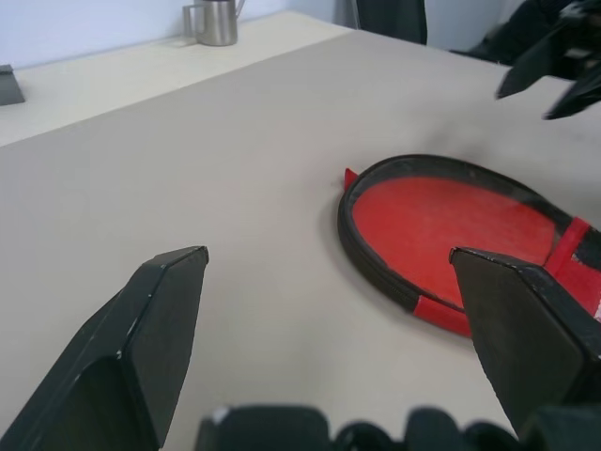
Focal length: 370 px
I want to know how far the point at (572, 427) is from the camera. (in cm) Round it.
Its depth is about 5 centimetres.

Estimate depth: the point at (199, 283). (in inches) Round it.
The depth is 4 inches.

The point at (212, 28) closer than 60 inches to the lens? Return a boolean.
true

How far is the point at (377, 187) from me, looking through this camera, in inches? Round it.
Depth: 13 inches.

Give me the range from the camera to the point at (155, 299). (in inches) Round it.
Maybe 3 inches.

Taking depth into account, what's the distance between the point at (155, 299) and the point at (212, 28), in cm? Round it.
Estimated: 77 centimetres.

